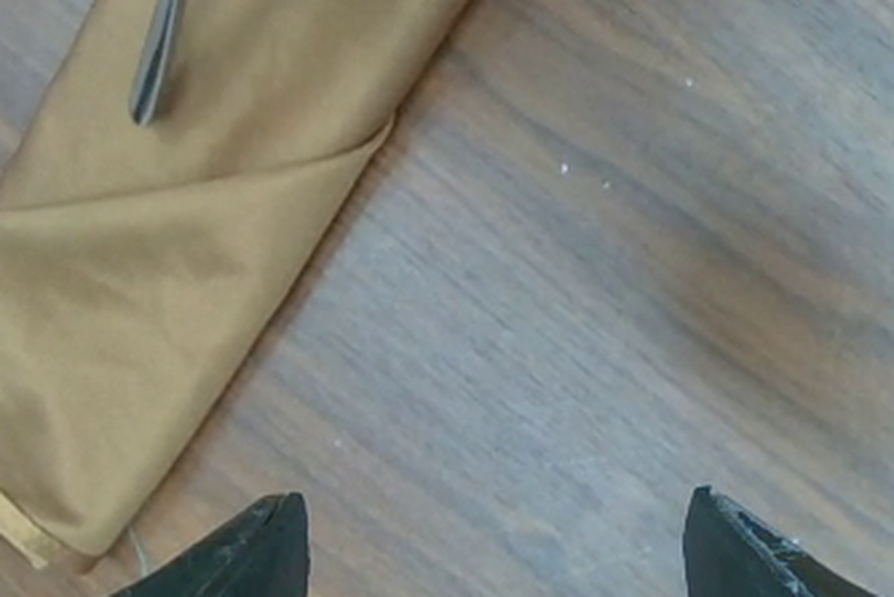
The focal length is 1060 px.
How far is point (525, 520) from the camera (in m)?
0.29
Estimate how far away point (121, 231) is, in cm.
29.5
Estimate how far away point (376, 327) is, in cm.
29.5
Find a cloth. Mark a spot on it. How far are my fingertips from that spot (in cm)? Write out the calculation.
Where the fingertips would meet: pixel (493, 515), depth ≈ 14.9 cm
Cloth: pixel (57, 352), depth ≈ 30.6 cm
Ahead = object depth - fingertip depth = 30.6 - 14.9 = 15.7 cm
Right of the fingertips ≈ -12.9 cm
Down from the fingertips ≈ -2.9 cm
Straight-line distance = sqrt(ahead^2 + right^2 + down^2) = sqrt(15.7^2 + (-12.9)^2 + (-2.9)^2) = 20.5 cm
